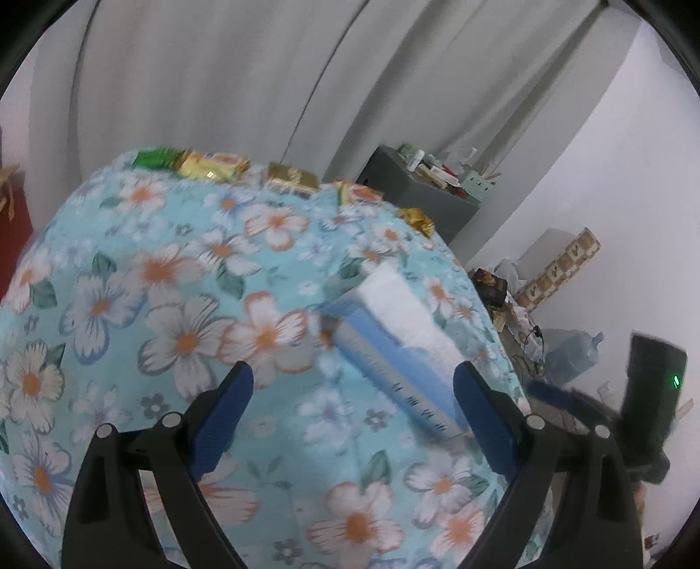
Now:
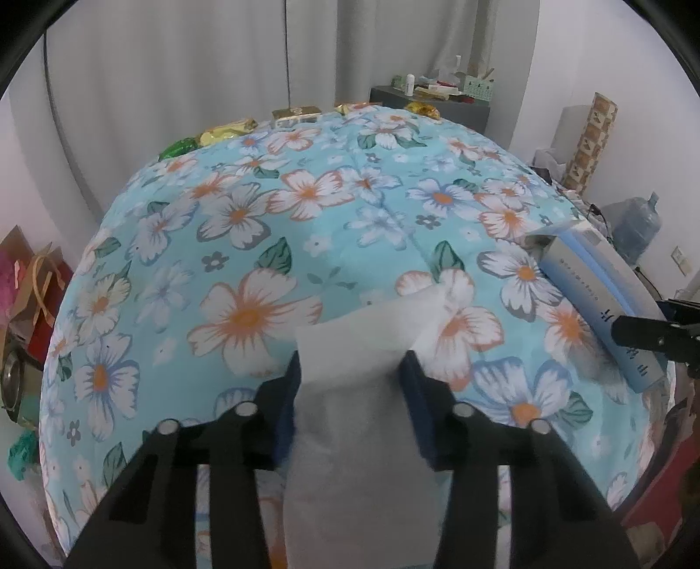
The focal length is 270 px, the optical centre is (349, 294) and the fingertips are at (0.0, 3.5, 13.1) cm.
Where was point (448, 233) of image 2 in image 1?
[389, 437]
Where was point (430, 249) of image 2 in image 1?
[367, 457]
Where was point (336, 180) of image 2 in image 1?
[300, 325]
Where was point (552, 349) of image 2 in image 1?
[433, 549]
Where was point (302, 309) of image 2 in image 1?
[237, 501]
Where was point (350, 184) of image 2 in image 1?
[314, 339]
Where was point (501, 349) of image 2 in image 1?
[394, 552]
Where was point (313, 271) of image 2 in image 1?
[254, 458]
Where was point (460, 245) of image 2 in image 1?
[395, 453]
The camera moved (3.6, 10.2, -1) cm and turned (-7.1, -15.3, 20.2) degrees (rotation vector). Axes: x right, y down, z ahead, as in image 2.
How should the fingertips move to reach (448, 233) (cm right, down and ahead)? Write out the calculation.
In image 1: (389, 437)
Lens distortion: too large to triangulate
Depth by eye ≈ 17.9 cm
Right of the camera ≈ 7.0 cm
Down from the camera ≈ -4.4 cm
From the fingertips = (right, down, depth) − fingertips = (7.0, -4.4, 17.9) − (0.0, 3.5, 13.1) = (7.0, -7.9, 4.8) cm
Between the fingers? no
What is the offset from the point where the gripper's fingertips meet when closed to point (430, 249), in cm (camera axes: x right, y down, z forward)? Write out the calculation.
In image 1: (367, 457)
Lens distortion: too large to triangulate
Depth by eye ≈ 16.8 cm
Right of the camera ≈ 5.2 cm
Down from the camera ≈ -2.9 cm
From the fingertips = (right, down, depth) − fingertips = (5.2, -2.9, 16.8) − (0.0, 3.5, 13.1) = (5.2, -6.4, 3.7) cm
Between the fingers? no
